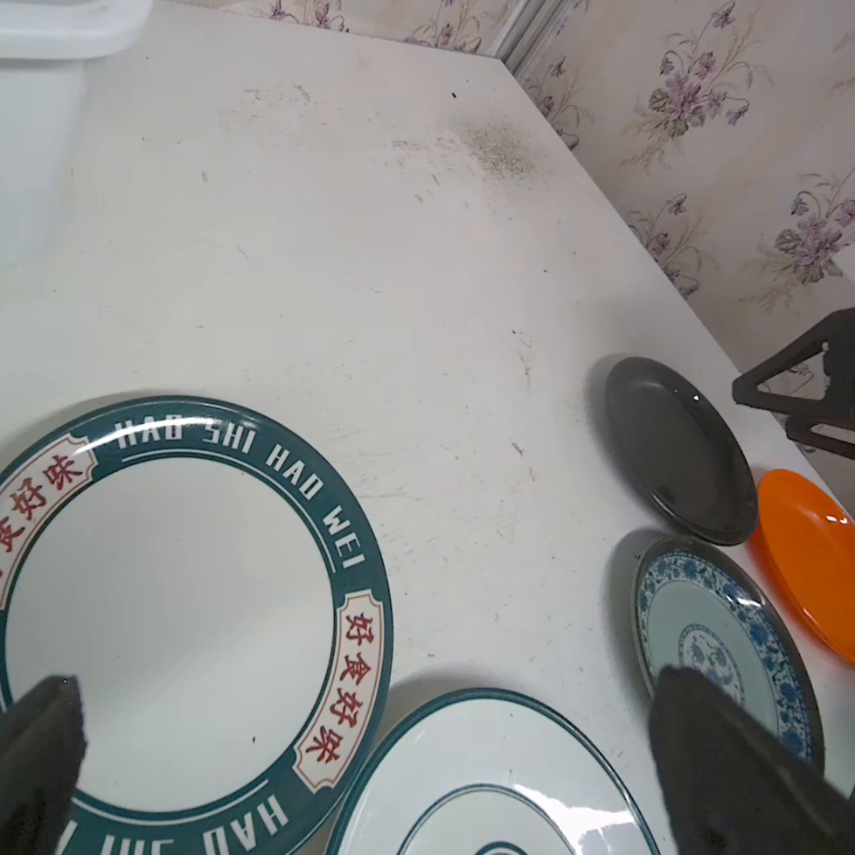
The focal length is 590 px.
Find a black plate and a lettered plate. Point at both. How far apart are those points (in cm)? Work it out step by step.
Black plate: at (678, 450), depth ≈ 47.5 cm
Lettered plate: at (160, 563), depth ≈ 25.2 cm
Difference across the image ≈ 33.8 cm
Depth difference = 47.5 - 25.2 = 22.3 cm
Distance = √(difference across the image² + depth difference²) = √(33.8² + 22.3²) = 40.5 cm
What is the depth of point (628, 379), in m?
0.479
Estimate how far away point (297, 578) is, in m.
0.276
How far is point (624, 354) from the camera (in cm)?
52.2
